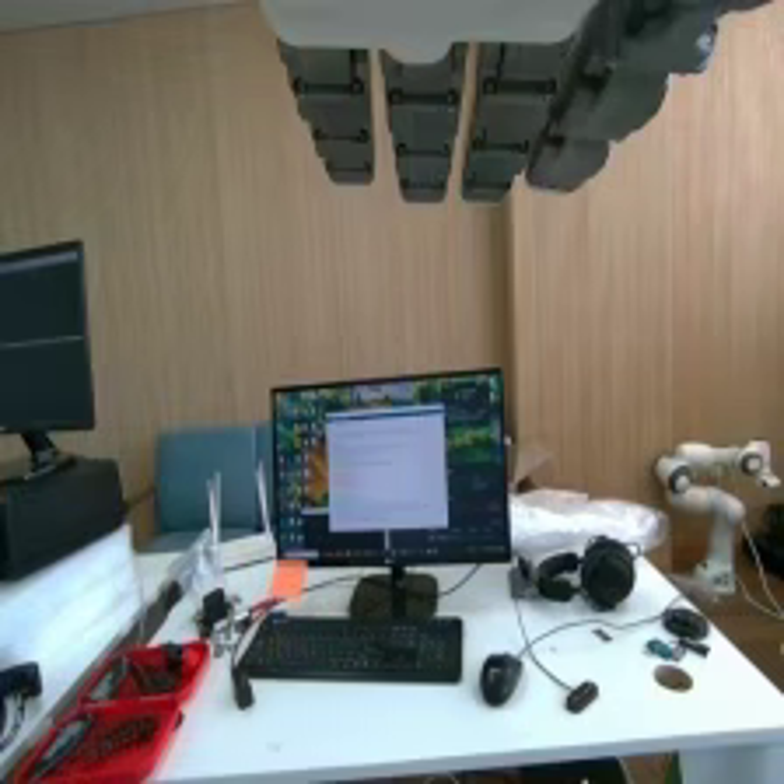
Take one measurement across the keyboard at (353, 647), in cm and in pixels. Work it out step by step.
True size ≈ 43.2 cm
Opposite edges: (250, 646), (460, 650)
Apparent size = √((460 - 250)² + (650 - 646)²) = 210 px
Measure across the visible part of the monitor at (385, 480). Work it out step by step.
True size ≈ 53.9 cm
Opposite edges: (273, 486), (504, 475)
Apparent size = √((504 - 273)² + (486 - 475)²) = 231 px
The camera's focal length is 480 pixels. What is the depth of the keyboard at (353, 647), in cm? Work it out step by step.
Depth = focal length · true size / apparent size = 480 · 43.2 / 210 = 98.7 cm
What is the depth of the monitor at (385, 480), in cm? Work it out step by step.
Depth = focal length · true size / apparent size = 480 · 53.9 / 231 = 112.0 cm
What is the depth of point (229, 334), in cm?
274.2
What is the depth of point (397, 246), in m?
2.724
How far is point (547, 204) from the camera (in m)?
2.522
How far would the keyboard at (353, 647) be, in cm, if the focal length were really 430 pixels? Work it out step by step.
Depth = focal length · true size / apparent size = 430 · 43.2 / 210 = 88.5 cm
